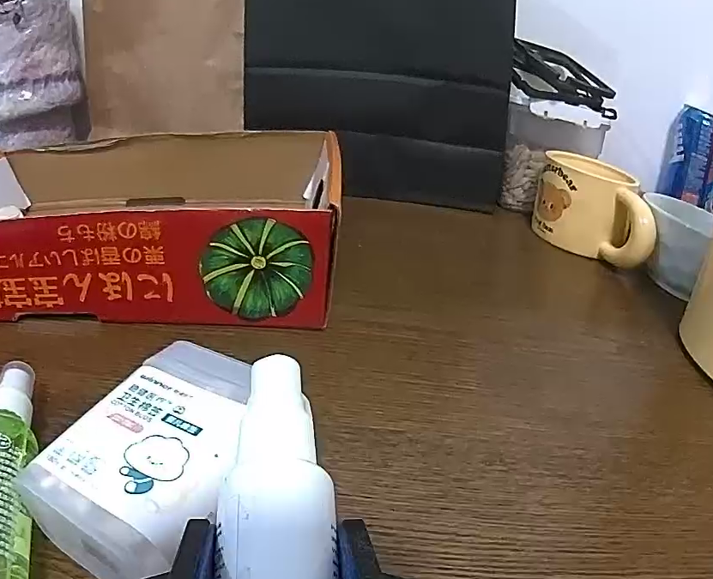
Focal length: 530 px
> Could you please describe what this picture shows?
A gripper is at a white bottle above a brown wooden table, with a container of cotton buds, a green spray bottle, an open box, a mug with a bear on it and other items around it.
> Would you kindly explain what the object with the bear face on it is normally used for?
It is normally used for drinking beverages such as coffee or tea.
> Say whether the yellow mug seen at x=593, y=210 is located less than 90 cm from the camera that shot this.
Yes
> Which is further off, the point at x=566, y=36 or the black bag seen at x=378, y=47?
The point at x=566, y=36
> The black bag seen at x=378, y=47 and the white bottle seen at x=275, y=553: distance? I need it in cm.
46.8 cm
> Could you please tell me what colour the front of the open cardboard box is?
Mostly red
